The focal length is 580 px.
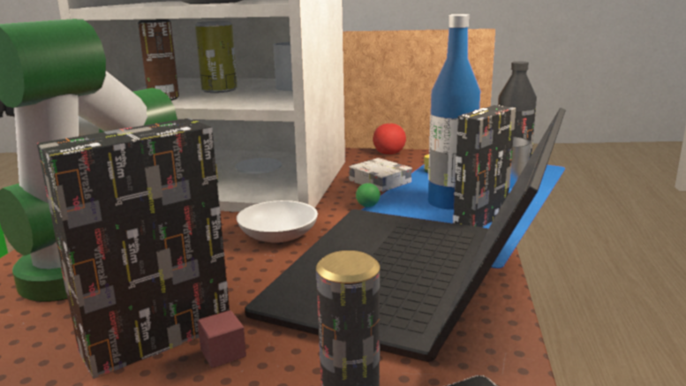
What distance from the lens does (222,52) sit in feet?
3.314

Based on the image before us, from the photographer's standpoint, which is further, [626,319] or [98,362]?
[626,319]

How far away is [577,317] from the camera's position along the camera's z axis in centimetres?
193.5

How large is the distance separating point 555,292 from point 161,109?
5.558ft

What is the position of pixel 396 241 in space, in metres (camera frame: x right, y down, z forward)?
(0.074, 0.067, 0.805)

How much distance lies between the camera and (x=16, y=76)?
1.857 feet

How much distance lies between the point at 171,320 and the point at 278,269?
19.5 centimetres

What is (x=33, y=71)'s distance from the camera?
0.564 m

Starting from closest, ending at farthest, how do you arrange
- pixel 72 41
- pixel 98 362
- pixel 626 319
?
1. pixel 98 362
2. pixel 72 41
3. pixel 626 319

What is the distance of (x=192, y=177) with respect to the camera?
56.3 centimetres

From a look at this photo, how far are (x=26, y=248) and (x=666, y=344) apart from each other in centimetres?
179.4

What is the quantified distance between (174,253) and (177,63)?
73.8 centimetres

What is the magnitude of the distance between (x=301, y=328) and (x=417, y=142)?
2.895 ft

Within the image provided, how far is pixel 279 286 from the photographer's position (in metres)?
0.692

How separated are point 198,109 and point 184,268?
0.391 meters

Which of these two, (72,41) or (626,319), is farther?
(626,319)

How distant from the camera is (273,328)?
634 mm

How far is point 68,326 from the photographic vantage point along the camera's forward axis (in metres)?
0.643

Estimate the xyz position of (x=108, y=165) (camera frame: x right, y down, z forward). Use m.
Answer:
(-0.210, -0.024, 0.510)

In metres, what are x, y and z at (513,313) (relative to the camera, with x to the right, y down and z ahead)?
(0.190, 0.134, 0.656)

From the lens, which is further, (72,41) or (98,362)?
(72,41)

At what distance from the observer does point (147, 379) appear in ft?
1.821

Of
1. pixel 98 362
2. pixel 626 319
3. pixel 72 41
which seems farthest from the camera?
pixel 626 319
